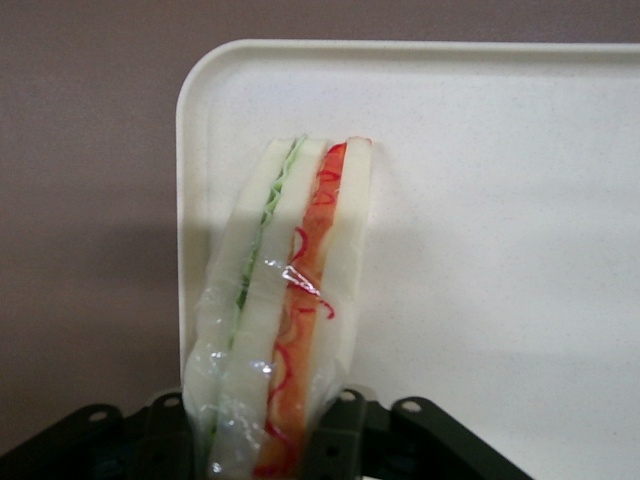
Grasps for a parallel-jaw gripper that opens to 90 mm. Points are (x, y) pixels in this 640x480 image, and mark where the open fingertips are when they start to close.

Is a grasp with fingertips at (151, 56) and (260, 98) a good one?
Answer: Yes

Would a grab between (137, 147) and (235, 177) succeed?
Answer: Yes

